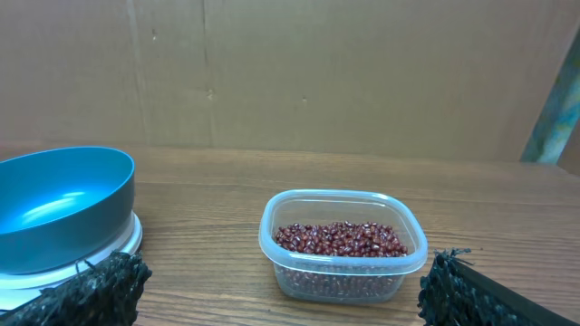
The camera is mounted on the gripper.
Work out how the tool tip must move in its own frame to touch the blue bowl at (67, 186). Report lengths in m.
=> left by 0.279 metres, down by 0.109 metres, forward by 0.247 metres
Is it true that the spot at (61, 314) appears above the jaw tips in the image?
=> no
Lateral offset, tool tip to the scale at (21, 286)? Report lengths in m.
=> left by 0.236 metres
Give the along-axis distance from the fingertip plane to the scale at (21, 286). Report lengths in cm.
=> 11.5 centimetres
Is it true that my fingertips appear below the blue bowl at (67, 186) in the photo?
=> yes
